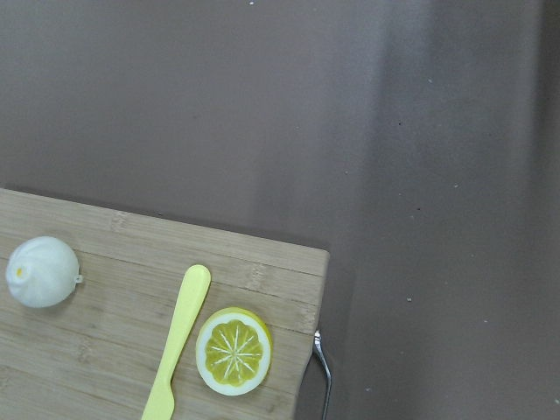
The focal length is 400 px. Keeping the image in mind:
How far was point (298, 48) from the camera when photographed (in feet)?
1.209

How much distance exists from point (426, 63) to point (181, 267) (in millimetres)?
268

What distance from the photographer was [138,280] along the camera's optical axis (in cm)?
34.1

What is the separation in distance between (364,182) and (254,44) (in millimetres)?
168

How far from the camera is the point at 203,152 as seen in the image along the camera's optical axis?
1.215ft

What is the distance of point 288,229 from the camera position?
34.2 cm

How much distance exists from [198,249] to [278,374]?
0.117 meters

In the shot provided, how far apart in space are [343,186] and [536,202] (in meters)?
0.147

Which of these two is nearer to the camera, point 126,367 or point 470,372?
point 470,372

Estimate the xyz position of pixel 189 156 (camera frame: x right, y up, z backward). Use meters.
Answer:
(-0.084, 0.048, -0.373)

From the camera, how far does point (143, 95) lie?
39.4 centimetres

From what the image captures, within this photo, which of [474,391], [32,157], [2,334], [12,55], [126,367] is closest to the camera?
[474,391]

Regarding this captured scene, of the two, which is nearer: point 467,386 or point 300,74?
point 467,386

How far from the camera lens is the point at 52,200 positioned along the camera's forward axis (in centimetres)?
37.4

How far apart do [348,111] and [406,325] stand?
181 mm

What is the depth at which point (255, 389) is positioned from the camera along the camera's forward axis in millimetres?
307

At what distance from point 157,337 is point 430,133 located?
0.278 meters

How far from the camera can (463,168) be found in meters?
0.322

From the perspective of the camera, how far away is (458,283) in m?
0.309

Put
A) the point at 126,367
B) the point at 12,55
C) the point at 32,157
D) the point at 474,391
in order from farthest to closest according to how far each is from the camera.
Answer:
1. the point at 12,55
2. the point at 32,157
3. the point at 126,367
4. the point at 474,391

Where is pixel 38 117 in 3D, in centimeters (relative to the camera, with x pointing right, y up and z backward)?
(-24.9, 9.3, -41.4)

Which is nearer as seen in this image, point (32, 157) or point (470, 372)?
point (470, 372)

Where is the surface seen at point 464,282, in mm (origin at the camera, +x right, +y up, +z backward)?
(139, -56, -308)
